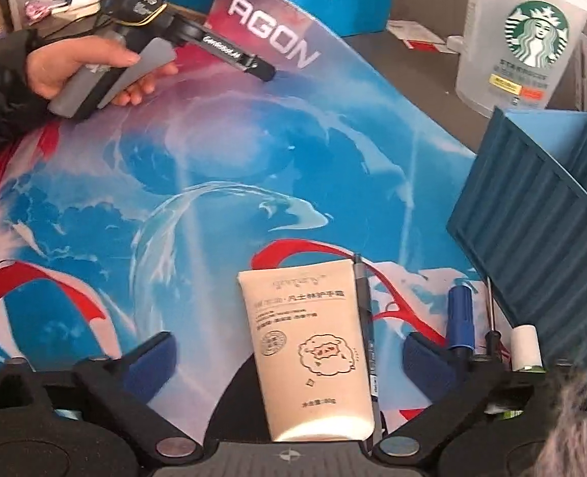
Between point (244, 176) and point (314, 294), the one lying at greater depth is point (244, 176).
Point (333, 389) lies at roughly 137 millimeters from the camera.
The camera is separated from point (366, 256) by 228 millimeters.
The 3D distance between point (206, 350) and point (314, 294) comes to 61 millimeters.
